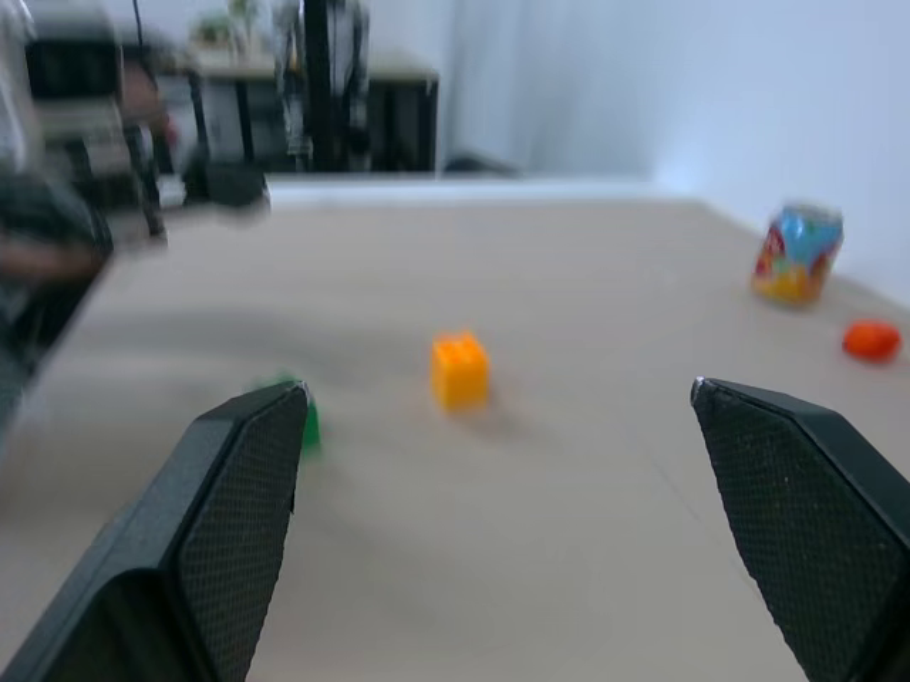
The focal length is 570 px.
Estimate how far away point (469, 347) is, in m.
0.356
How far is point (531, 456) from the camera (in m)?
0.330
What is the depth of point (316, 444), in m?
0.326
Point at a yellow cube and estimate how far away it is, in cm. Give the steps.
Pixel: (461, 371)
Edge pixels: (460, 333), (460, 412)
Size in pixels = 412 - 333 = 79 px
Actual size: about 5.1 cm
Depth = focal length * actual size / size in pixels = 570 * 5.1 / 79 = 36.8 cm
